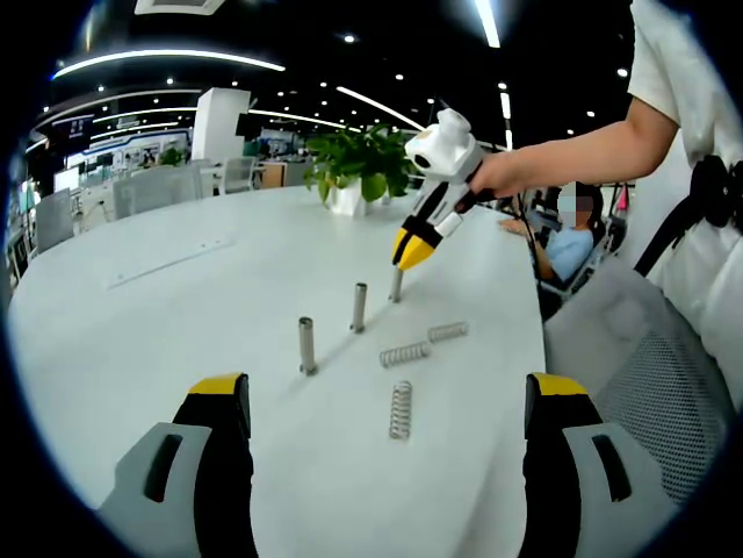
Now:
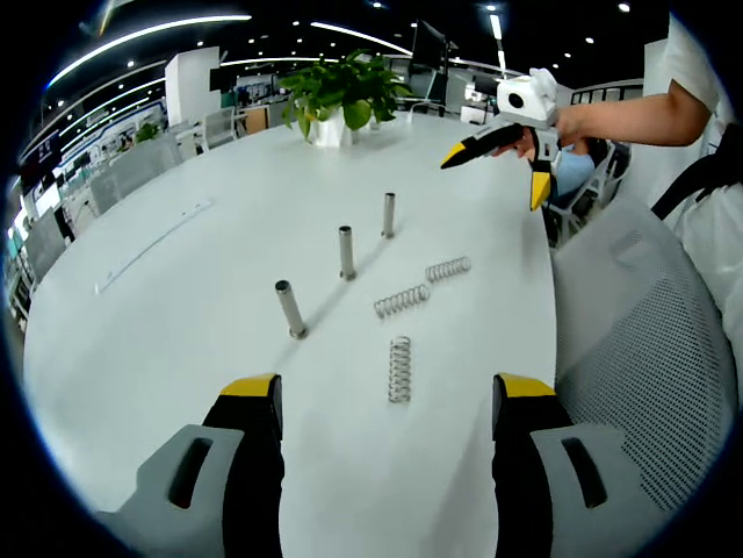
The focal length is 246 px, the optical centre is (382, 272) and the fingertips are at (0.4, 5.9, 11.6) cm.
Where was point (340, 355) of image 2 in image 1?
[347, 393]
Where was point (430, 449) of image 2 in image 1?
[427, 481]
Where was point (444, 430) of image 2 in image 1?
[440, 465]
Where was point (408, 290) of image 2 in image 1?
[411, 345]
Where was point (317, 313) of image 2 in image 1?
[326, 356]
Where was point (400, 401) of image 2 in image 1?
[400, 437]
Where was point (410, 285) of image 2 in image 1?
[413, 341]
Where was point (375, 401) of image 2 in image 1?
[377, 436]
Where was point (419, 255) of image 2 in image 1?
[422, 318]
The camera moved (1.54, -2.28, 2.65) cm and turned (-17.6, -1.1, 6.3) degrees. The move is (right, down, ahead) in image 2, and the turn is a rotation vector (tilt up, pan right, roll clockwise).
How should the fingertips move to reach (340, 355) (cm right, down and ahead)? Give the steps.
Match in image 1: (347, 393)
Lens distortion: too large to triangulate
Estimated depth ≈ 18.8 cm
Right of the camera ≈ -3.3 cm
Down from the camera ≈ 6.7 cm
Offset = (right, down, depth) - fingertips = (-3.3, 6.7, 18.8) - (0.4, 5.9, 11.6) = (-3.7, 0.8, 7.2) cm
Between the fingers? no
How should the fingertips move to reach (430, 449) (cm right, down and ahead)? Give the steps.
Match in image 1: (427, 481)
Lens distortion: too large to triangulate
Estimated depth ≈ 13.4 cm
Right of the camera ≈ 3.3 cm
Down from the camera ≈ 12.1 cm
Offset = (right, down, depth) - fingertips = (3.3, 12.1, 13.4) - (0.4, 5.9, 11.6) = (2.9, 6.2, 1.8) cm
Between the fingers? no
